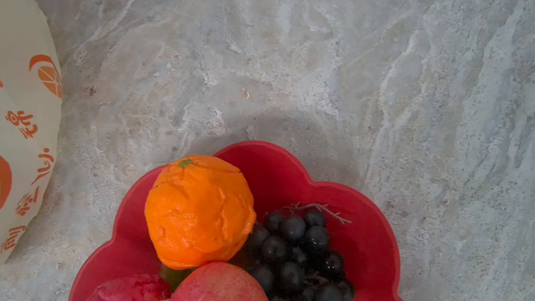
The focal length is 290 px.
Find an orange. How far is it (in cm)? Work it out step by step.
Location: (199, 213)
Opposite edges: (146, 220), (253, 199)
Span in the image = sqrt((253 - 146)**2 + (220 - 199)**2) = 109 px
Physical span ~ 6.7 cm
Depth = focal length * physical span / span in the image = 290 * 6.7 / 109 = 17.8 cm
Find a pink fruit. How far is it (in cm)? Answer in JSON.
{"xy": [219, 293], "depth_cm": 14.9}
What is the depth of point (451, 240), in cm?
23.0
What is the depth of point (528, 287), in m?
0.216
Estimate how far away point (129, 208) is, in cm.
23.2
